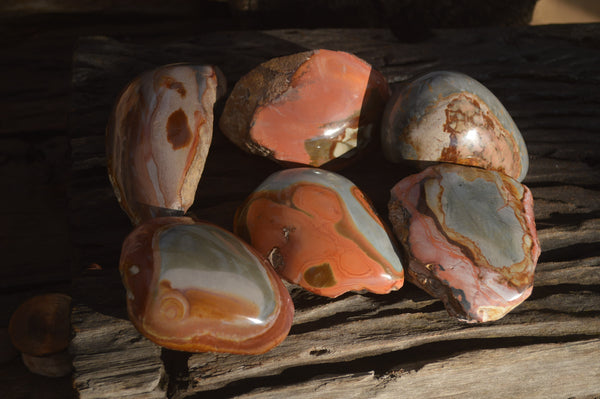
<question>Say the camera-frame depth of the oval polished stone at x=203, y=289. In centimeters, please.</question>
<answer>25.5 centimeters.</answer>
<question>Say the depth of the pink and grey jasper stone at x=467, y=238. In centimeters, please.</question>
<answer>27.5 centimeters.</answer>
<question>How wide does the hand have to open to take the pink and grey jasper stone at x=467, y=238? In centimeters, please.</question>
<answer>6.1 centimeters.</answer>
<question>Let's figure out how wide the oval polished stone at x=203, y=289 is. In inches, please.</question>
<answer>1.9 inches.</answer>
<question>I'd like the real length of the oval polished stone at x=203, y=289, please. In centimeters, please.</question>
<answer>7.0 centimeters.</answer>
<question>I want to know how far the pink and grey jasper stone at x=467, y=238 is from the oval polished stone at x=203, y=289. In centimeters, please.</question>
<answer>10.8 centimeters.</answer>
